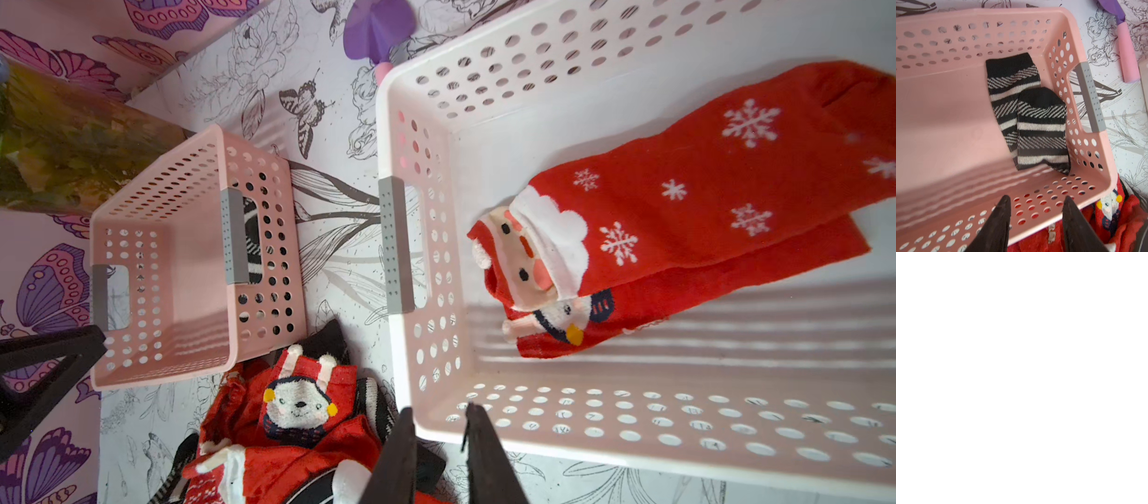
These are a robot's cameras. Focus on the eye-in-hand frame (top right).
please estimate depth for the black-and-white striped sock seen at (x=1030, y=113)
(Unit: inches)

The black-and-white striped sock seen at (x=1030, y=113) sits about 8.5 in away.

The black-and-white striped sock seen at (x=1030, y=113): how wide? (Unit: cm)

10.5 cm

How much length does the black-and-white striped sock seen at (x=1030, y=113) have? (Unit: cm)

Best guess, 15.8 cm.

